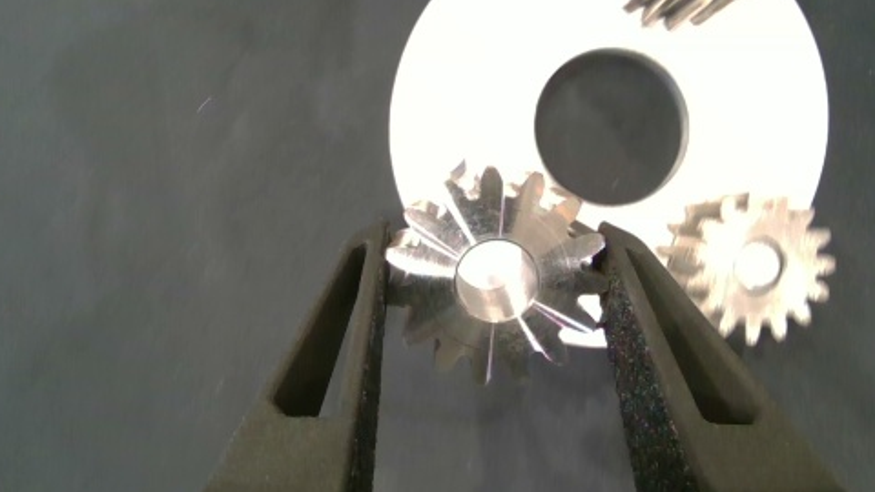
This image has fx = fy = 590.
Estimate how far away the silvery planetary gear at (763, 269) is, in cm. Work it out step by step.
Physical size ≈ 4.5 cm
Endpoints: (711, 202), (806, 324)
Size in the image = sqrt((806 - 711)^2 + (324 - 202)^2) = 155 px
Depth = focal length * physical size / size in the image = 590 * 4.5 / 155 = 17.1 cm
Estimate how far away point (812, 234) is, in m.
0.168
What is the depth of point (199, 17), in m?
0.191
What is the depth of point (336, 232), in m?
0.198
